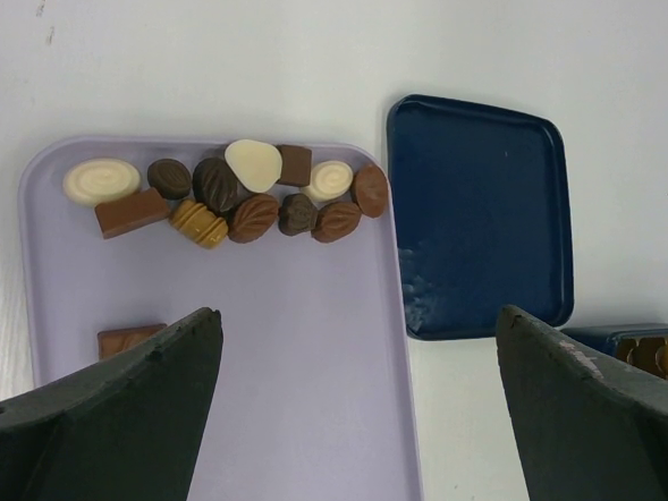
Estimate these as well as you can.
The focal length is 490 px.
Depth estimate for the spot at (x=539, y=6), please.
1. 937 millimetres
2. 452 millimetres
2.
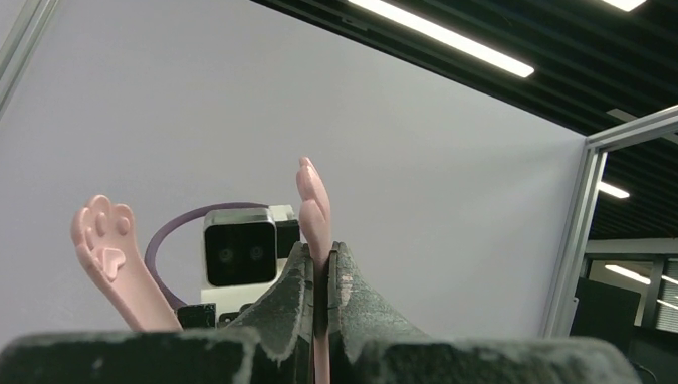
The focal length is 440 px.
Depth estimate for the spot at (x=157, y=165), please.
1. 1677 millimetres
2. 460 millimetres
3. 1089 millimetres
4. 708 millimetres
4.
